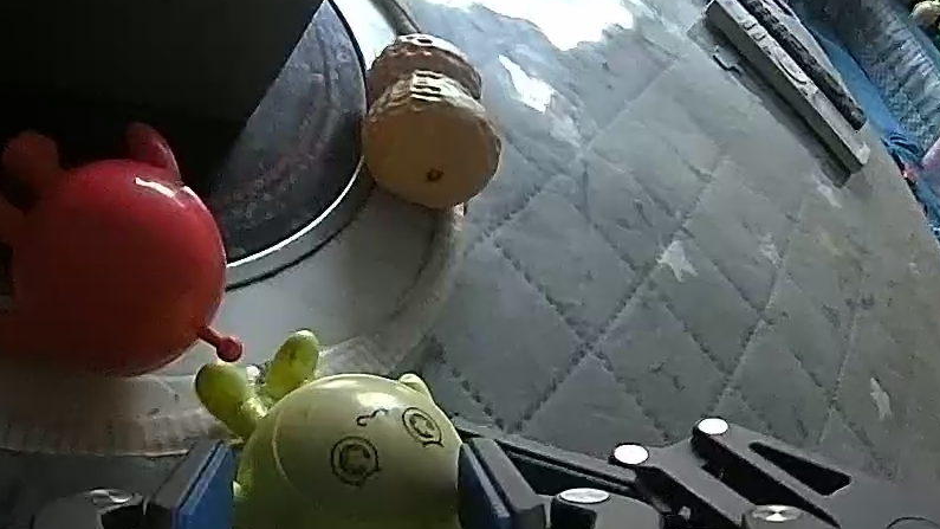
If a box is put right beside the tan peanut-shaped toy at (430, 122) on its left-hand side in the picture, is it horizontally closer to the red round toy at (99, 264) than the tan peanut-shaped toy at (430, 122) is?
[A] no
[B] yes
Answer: B
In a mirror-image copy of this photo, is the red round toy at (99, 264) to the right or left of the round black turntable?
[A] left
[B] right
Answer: B
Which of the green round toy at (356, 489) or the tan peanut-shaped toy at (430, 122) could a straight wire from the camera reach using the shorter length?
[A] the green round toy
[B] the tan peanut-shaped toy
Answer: A
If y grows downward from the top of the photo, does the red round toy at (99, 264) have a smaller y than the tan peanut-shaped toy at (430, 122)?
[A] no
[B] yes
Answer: A
